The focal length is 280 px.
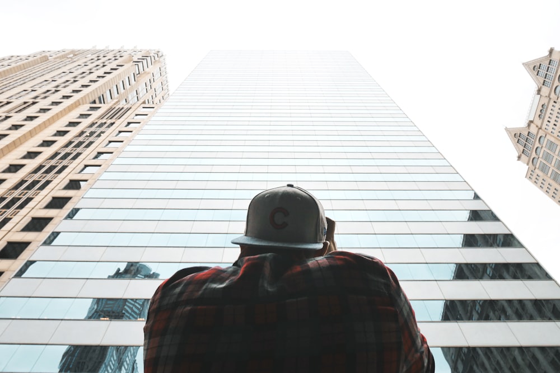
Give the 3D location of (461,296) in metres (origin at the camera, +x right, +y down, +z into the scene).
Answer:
(8.75, 5.28, 13.30)

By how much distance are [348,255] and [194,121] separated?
29576mm

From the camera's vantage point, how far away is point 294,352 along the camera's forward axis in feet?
5.93

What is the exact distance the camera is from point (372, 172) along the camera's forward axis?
73.0 ft

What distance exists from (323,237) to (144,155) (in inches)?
972

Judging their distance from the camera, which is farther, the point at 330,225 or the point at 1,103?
the point at 1,103

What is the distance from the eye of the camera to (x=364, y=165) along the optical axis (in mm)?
23125

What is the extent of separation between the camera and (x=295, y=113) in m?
31.5

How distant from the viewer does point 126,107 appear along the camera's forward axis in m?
38.5

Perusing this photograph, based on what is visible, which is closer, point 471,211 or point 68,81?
point 471,211

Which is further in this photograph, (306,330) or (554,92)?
(554,92)

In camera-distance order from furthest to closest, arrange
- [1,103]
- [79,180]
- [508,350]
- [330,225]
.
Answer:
[1,103] > [79,180] > [508,350] > [330,225]

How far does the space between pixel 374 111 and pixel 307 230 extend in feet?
108

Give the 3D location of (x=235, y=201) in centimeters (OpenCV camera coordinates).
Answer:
(-308, 105, 1912)

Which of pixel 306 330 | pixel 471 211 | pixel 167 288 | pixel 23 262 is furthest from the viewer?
pixel 471 211

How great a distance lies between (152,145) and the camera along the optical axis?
2522cm

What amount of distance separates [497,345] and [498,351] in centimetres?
24

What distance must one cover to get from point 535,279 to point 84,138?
37951 millimetres

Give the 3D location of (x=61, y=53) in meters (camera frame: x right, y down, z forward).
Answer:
(-51.17, -31.27, 64.81)

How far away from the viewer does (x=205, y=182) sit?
69.0 ft

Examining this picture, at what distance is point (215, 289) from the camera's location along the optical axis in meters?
2.03

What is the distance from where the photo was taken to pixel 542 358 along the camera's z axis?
1144 centimetres

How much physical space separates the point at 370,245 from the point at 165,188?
14.6 meters
